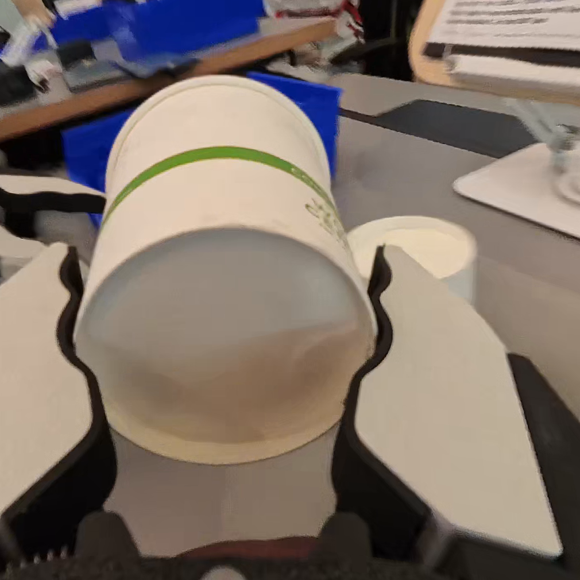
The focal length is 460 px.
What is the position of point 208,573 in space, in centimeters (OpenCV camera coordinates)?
(-1.0, 3.1, 5.1)

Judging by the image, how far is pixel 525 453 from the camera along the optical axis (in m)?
0.075

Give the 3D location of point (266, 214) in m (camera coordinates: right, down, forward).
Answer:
(-0.006, -0.015, 0.088)

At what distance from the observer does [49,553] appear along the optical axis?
6.5cm

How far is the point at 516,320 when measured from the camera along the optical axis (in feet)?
1.139

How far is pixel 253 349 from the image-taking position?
3.89 inches

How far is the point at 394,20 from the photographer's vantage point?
149.3 cm

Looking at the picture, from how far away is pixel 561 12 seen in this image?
0.352m

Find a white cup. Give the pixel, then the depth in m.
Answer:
(224, 263), 0.087 m

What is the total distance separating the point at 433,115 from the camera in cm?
69.9

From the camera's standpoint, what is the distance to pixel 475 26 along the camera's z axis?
0.406 meters
